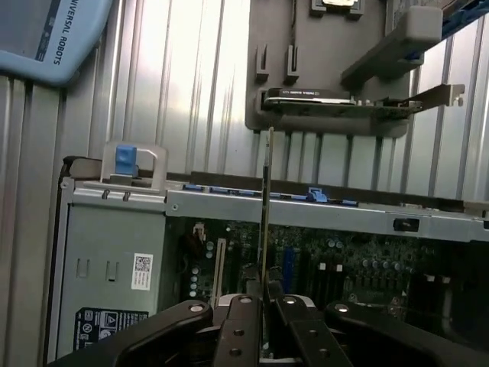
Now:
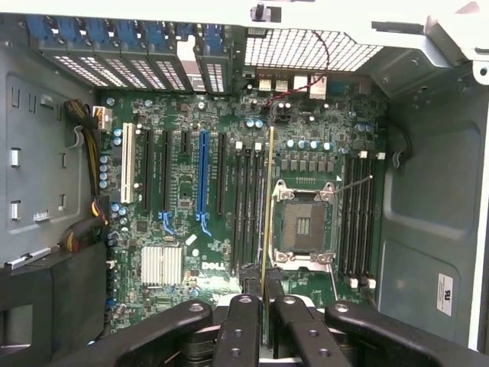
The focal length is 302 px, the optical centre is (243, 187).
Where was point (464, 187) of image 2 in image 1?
out of view
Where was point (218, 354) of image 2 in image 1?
on the gripper
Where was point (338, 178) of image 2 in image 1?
[403, 293]
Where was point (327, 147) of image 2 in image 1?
[397, 268]
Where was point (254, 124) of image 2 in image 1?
[335, 245]
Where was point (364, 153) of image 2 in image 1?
[432, 277]
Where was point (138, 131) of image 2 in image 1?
[230, 248]
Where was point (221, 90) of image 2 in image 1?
hidden
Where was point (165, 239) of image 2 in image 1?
hidden
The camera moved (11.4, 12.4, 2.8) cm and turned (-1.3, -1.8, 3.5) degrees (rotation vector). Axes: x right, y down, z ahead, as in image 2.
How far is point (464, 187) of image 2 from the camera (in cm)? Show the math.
In image 1: out of view, so can't triangulate
Depth: about 23.7 cm
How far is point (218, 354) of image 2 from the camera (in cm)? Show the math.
In image 1: it moves with the camera, so can't triangulate
Depth: about 7.4 cm
